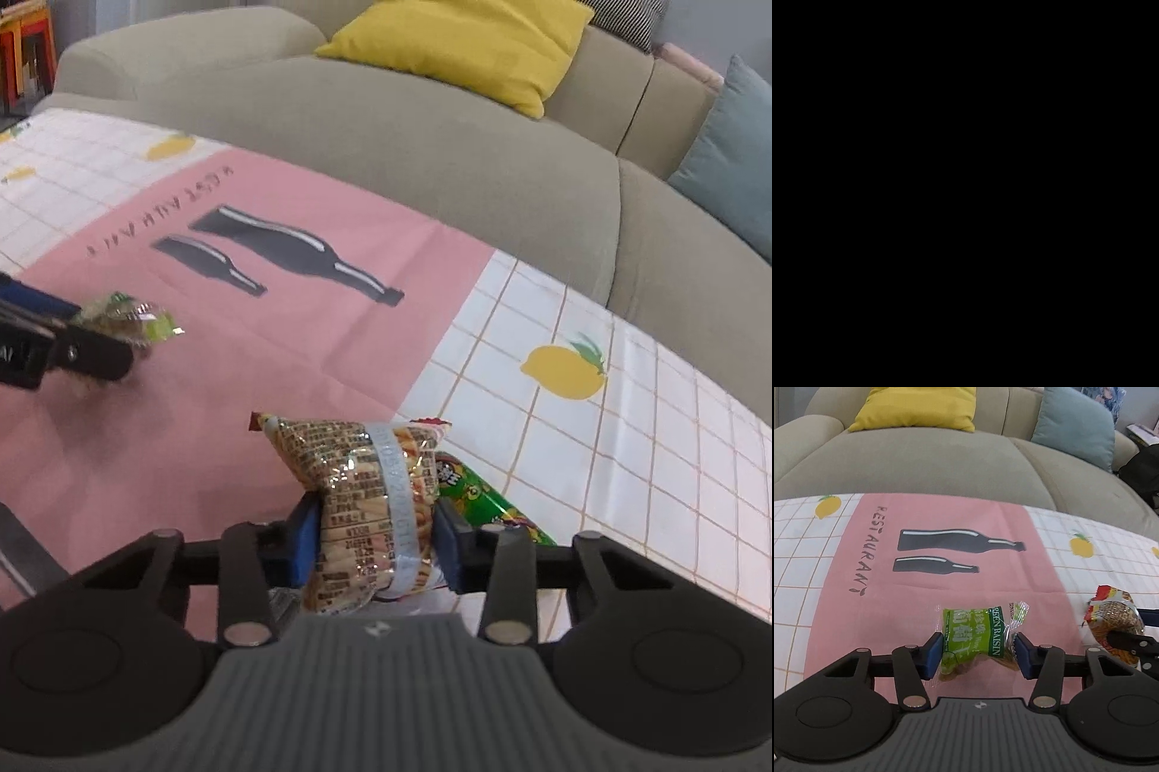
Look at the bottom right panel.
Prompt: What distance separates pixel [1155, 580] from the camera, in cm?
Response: Roughly 34.3 cm from the viewpoint.

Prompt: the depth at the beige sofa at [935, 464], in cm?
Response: 43.5 cm, roughly.

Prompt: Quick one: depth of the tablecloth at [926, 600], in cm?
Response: Looks like 22.0 cm.

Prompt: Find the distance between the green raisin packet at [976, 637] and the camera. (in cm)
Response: Looks like 14.2 cm.

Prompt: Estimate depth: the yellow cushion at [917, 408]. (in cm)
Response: The camera is 56.8 cm from the yellow cushion at [917, 408].

